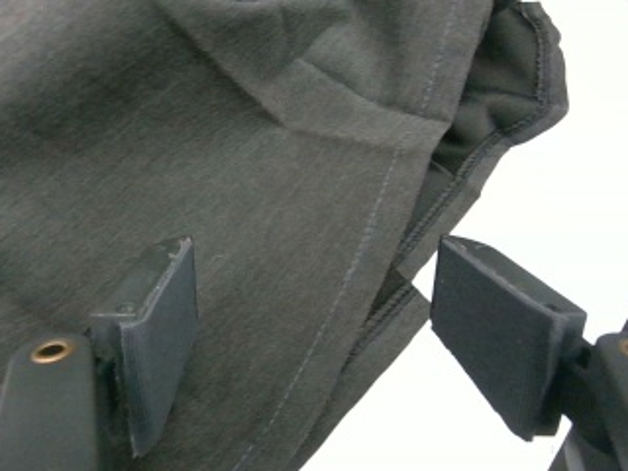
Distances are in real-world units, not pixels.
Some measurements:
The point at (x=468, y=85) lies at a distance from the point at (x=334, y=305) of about 0.13 meters.
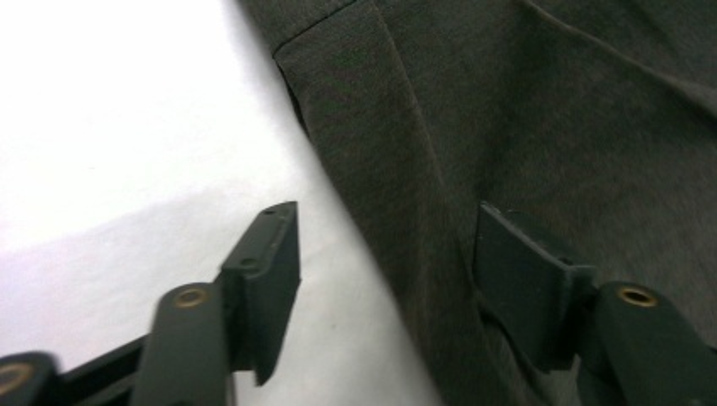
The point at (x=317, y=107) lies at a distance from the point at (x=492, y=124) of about 0.09 meters.
